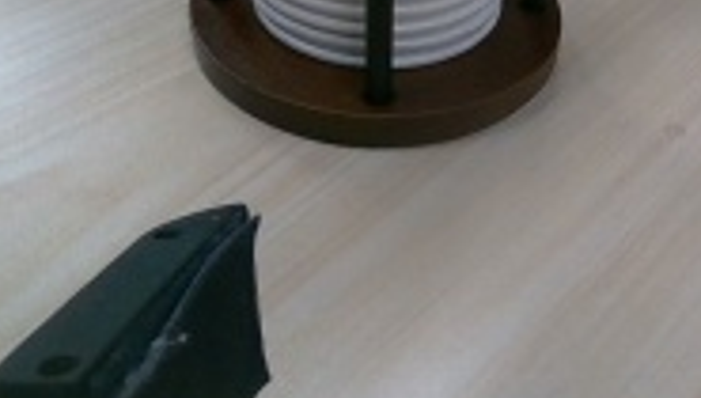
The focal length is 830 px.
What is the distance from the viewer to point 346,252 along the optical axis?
0.631ft

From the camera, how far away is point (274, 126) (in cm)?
22.1

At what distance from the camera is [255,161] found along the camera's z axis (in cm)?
21.3

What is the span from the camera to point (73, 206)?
0.660 ft

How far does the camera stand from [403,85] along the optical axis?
216 mm

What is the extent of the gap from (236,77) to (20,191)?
5.7 centimetres

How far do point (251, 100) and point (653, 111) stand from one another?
11.3 cm

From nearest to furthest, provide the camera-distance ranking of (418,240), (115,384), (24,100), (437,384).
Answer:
1. (115,384)
2. (437,384)
3. (418,240)
4. (24,100)

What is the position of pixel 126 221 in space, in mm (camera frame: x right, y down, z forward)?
(-50, 5, 198)

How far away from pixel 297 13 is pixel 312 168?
0.041 metres

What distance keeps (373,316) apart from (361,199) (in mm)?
35

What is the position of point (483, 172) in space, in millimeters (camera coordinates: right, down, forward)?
(35, -7, 211)

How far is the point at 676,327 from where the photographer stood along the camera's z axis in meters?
0.176

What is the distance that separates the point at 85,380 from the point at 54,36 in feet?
0.653

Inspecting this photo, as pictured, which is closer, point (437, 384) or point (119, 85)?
point (437, 384)

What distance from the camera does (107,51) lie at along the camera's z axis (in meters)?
0.244

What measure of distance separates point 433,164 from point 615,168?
1.94 inches

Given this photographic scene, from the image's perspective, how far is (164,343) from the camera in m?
0.078

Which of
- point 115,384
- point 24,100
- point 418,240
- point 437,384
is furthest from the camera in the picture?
point 24,100

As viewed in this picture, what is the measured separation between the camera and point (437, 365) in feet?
0.559

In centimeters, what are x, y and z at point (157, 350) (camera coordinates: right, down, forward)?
(-1.7, 1.3, 7.7)

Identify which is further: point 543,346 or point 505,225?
point 505,225

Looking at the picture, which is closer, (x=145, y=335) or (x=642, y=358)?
(x=145, y=335)
